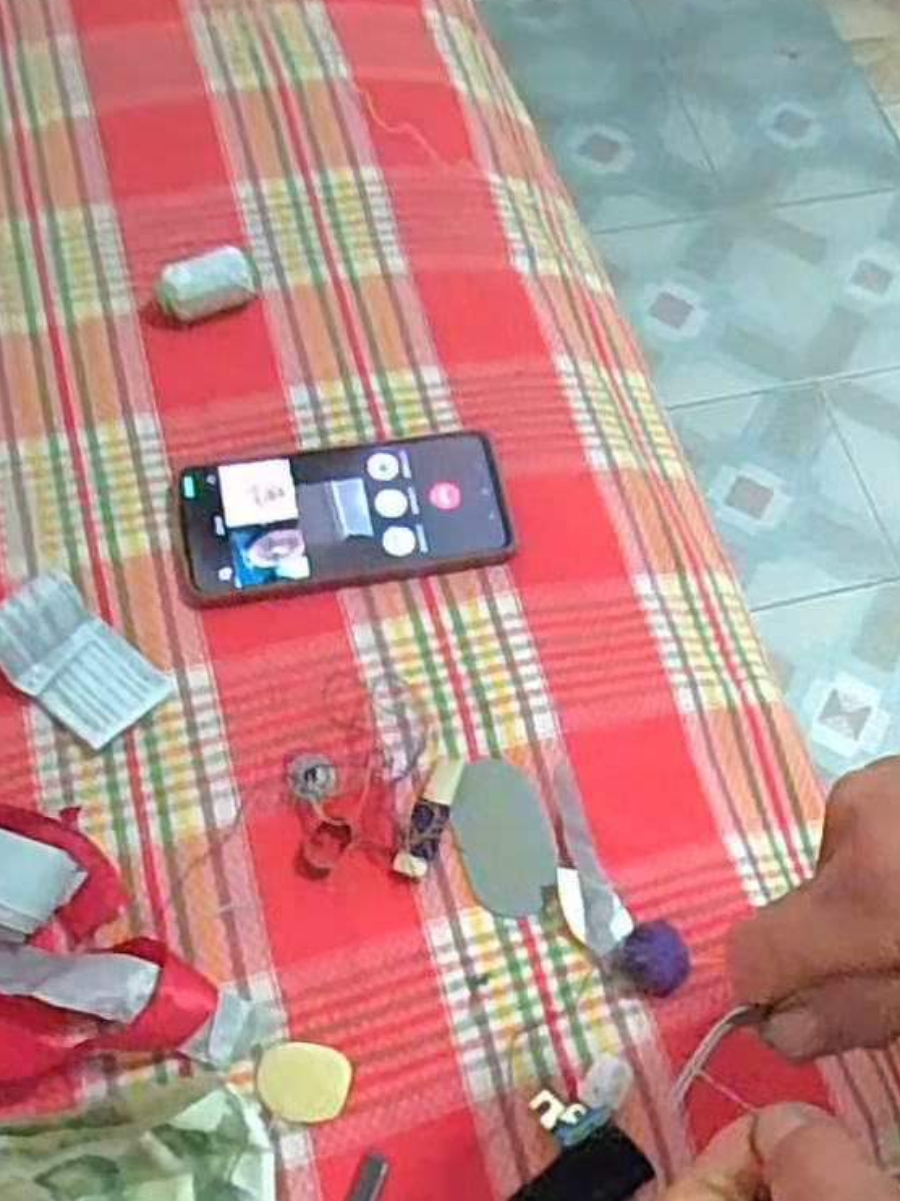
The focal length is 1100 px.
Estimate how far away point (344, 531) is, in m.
0.55
